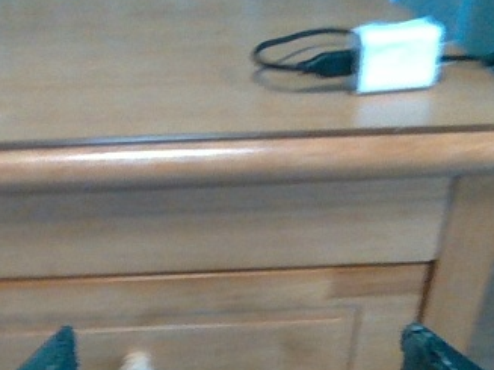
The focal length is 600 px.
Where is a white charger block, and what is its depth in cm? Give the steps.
Pixel: (398, 52)
Edge pixels: (397, 23), (402, 89)
Span in the image = √((402 - 397)² + (89 - 23)²) = 66 px
Physical span ≈ 3.8 cm
Depth = focal length · physical span / span in the image = 600 · 3.8 / 66 = 34.5 cm
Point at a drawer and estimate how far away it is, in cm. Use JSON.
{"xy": [280, 346], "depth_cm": 39.8}
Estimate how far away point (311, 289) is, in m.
0.373
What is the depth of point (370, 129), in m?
0.314
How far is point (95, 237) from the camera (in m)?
0.345
